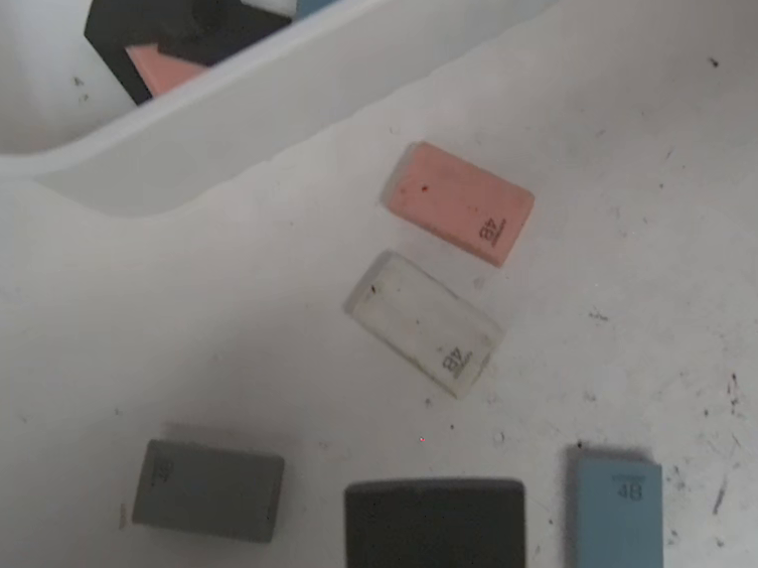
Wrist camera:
Operator: Need depth of the pink eraser at x=460, y=200 from the camera.
Robot: From the viewpoint of this photo, the pink eraser at x=460, y=200 is 228 millimeters away.
Operator: how long the pink eraser at x=460, y=200 is?
Robot: The actual length of the pink eraser at x=460, y=200 is close to 48 millimeters.
Operator: What gripper opening do I need for the pink eraser at x=460, y=200?
Robot: The true width of the pink eraser at x=460, y=200 is 26 millimeters.
Operator: which of the black eraser at x=435, y=558 and the storage box at x=274, y=130 does the camera see from farther away
Robot: Between the black eraser at x=435, y=558 and the storage box at x=274, y=130, the greater distance from the camera belongs to the storage box.
